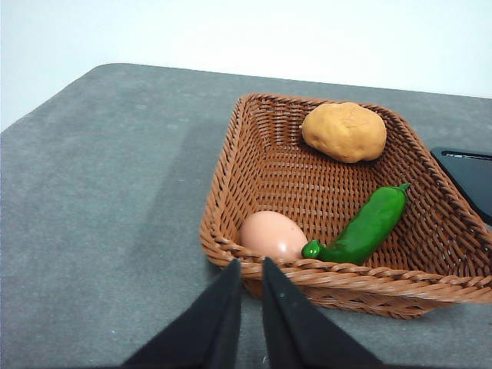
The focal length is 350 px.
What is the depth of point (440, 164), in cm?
45.0
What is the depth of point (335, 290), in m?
0.225
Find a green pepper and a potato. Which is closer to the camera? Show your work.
Green pepper: at (361, 227), depth: about 27.3 cm
Potato: at (344, 131), depth: about 37.4 cm
Compare the depths: 27.3 < 37.4
Closer to the camera: green pepper
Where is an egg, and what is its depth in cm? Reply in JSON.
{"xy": [273, 234], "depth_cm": 24.2}
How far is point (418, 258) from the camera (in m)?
0.279
